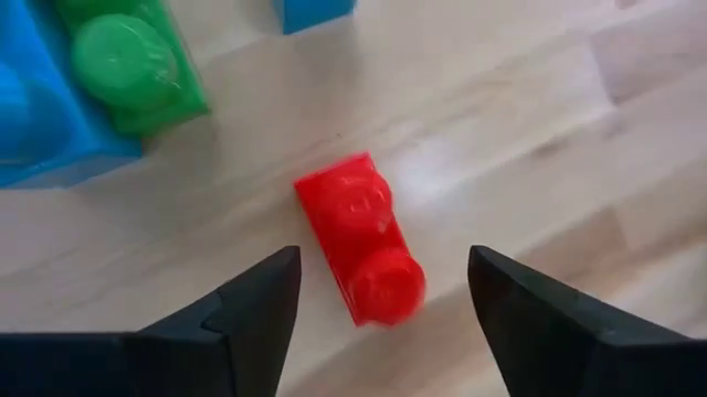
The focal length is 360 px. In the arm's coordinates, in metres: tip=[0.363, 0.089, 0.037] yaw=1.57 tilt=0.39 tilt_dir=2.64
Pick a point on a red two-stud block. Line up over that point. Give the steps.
Red two-stud block: pixel (359, 238)
Spot straight below the gripper: (382, 259)
Gap right in the image ≈ -0.006 m
Gap up in the image ≈ 0.007 m
Image right, in the arm's axes = (cos(yaw), sin(yaw)) = (cos(1.57), sin(1.57)) = (0.001, 1.000)
Image up, in the arm's axes = (-sin(yaw), cos(yaw)) = (-1.000, 0.001)
Move = gap right · image right + gap up · image up = -0.006 · (0.001, 1.000) + 0.007 · (-1.000, 0.001) = (-0.007, -0.006) m
New position = tip + move = (0.363, 0.089) + (-0.007, -0.006) = (0.356, 0.083) m
Length of the move = √((-0.007)² + (-0.006)²) = 0.009 m
Lined up already (within 0.02 m)? 0.009 < 0.02, so yes
